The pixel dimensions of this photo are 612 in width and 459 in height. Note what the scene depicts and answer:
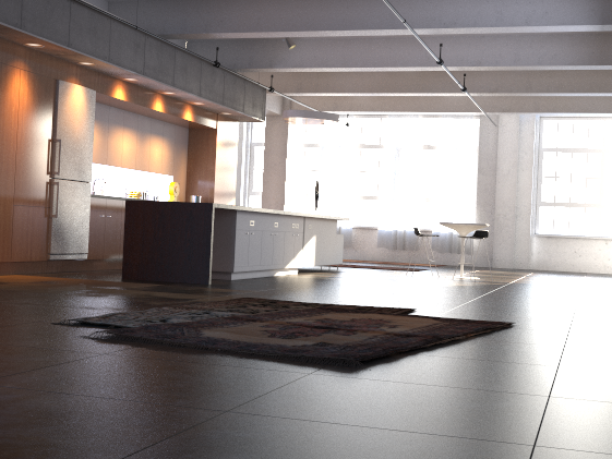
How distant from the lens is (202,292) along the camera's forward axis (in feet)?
32.5

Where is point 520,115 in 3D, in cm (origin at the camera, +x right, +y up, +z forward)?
(474, 253, 2146)

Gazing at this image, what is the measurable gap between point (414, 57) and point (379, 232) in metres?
9.02

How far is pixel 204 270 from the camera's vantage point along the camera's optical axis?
1132 centimetres

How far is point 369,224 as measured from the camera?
24947 mm

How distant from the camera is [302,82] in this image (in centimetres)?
1952

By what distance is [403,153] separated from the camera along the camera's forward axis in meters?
24.7

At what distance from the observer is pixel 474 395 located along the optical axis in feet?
13.9

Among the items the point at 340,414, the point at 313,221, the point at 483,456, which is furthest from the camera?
the point at 313,221

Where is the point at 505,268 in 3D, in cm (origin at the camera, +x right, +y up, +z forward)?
(482, -95, 2355)

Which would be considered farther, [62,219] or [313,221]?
[313,221]

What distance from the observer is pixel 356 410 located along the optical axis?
12.2ft

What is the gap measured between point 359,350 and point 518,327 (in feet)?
8.77

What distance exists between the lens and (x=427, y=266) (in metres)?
22.3

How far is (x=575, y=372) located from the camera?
518 cm

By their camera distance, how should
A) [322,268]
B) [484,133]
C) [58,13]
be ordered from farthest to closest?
1. [484,133]
2. [322,268]
3. [58,13]

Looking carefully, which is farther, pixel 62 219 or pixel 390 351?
pixel 62 219

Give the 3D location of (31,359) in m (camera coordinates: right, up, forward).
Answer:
(-1.33, -0.63, 4.64)

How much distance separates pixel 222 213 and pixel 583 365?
754cm

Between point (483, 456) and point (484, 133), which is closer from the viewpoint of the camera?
point (483, 456)

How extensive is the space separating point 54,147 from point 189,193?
5460 millimetres

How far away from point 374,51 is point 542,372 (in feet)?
38.3

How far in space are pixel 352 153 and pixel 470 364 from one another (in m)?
19.9
